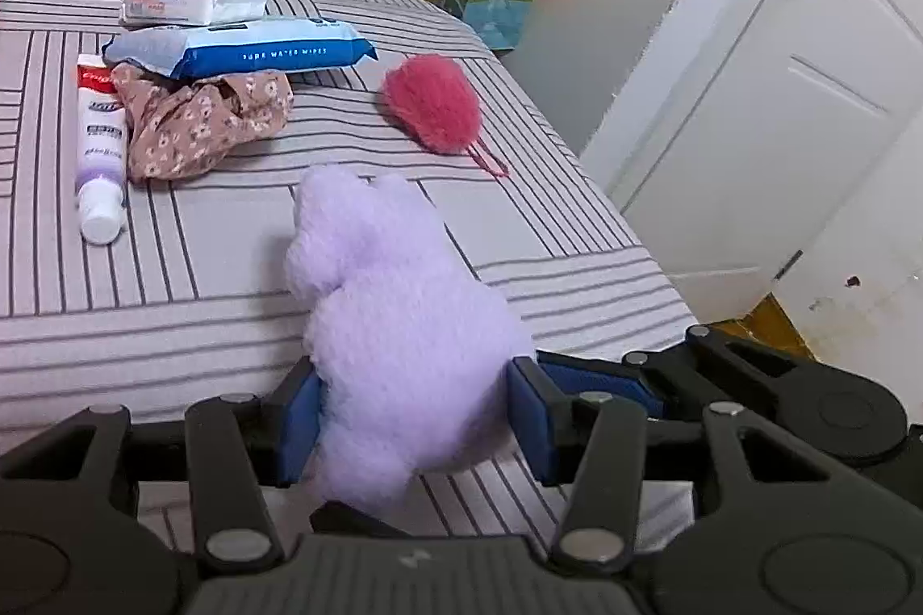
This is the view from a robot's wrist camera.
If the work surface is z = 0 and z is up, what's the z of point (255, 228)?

Relative to the work surface, the height of point (255, 228) is 0.0 cm.

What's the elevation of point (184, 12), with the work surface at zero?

Point (184, 12) is 3.4 cm above the work surface.

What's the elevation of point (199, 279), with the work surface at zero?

Relative to the work surface, the height of point (199, 279) is 0.0 cm.

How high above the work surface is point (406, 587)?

Relative to the work surface, the height of point (406, 587) is 12.6 cm.

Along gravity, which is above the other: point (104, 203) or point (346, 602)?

Of point (104, 203) and point (346, 602), point (346, 602) is higher.

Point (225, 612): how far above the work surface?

Measured up from the work surface, point (225, 612) is at 12.0 cm.

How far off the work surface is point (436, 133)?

Point (436, 133) is 1.5 cm above the work surface.

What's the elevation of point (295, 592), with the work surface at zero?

Relative to the work surface, the height of point (295, 592) is 12.2 cm.

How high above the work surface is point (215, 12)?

Relative to the work surface, the height of point (215, 12) is 4.2 cm.

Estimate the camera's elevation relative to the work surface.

The camera is 18.3 cm above the work surface.

